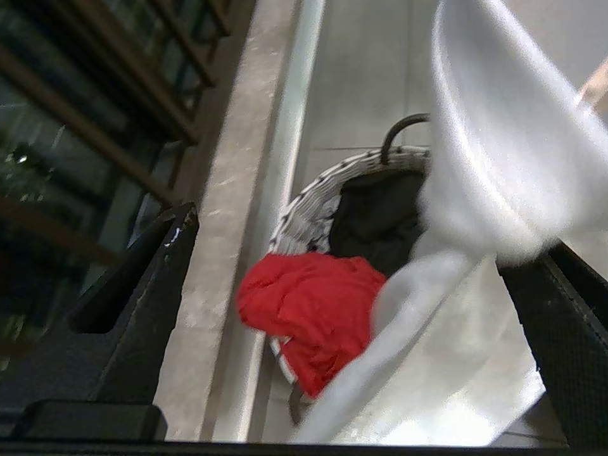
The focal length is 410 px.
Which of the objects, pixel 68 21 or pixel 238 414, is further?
pixel 238 414

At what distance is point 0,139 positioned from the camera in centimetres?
44.8

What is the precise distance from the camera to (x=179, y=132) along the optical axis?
2.287 feet

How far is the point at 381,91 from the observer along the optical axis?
3.418ft

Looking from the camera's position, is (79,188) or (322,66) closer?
(79,188)

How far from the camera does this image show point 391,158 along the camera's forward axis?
0.603 metres

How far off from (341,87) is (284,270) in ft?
2.281

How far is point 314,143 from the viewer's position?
102.9 cm

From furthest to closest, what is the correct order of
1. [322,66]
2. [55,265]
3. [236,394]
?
1. [322,66]
2. [236,394]
3. [55,265]

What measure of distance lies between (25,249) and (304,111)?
69.0 cm

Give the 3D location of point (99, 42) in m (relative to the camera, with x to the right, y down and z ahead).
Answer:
(-0.271, -0.246, 0.551)

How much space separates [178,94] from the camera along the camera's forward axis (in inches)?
27.20

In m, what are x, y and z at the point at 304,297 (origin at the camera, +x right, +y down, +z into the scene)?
(0.001, 0.087, 0.516)

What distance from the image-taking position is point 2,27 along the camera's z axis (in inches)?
18.29

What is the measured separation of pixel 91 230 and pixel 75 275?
62mm

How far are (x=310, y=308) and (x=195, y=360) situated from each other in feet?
0.750

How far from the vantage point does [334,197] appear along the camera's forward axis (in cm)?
65.8

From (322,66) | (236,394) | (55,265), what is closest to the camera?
(55,265)

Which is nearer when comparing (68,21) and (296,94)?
(68,21)

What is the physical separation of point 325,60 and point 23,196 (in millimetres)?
880

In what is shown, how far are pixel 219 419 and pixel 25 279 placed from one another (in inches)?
14.28

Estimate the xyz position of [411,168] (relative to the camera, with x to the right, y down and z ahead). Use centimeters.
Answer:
(15.4, -8.6, 59.1)

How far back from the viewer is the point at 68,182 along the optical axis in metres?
0.523
